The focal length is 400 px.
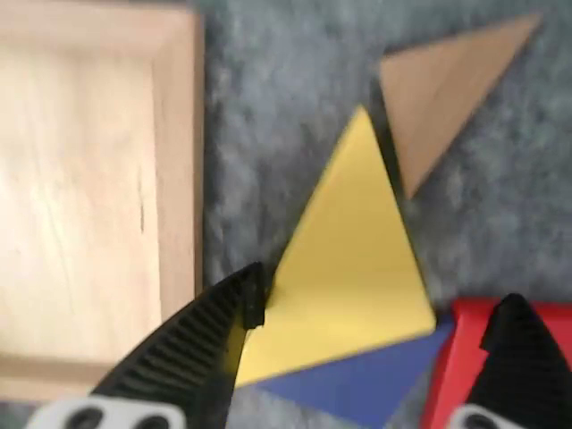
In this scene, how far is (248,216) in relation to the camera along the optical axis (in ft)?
0.37

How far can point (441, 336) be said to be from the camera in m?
0.12

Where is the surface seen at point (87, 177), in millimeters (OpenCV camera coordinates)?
(-56, -10, 109)

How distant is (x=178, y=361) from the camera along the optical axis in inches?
3.38

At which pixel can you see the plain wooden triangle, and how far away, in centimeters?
[443, 88], 9.2 centimeters

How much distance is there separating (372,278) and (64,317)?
96 millimetres

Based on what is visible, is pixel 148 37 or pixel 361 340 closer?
pixel 148 37

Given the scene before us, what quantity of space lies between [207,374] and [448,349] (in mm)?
76

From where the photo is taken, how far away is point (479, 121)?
102 mm

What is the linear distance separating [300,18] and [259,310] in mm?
75

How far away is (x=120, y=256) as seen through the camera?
118 mm

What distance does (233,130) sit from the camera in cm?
10.5

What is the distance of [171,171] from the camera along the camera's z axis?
10.0 cm

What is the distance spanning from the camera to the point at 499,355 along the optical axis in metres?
0.09

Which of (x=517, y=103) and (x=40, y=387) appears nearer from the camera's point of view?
(x=517, y=103)

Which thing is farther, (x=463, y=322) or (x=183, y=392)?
(x=463, y=322)

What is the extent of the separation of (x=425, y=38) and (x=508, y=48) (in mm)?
18

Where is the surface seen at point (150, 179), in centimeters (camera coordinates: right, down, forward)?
(-3.9, -1.0, 10.9)
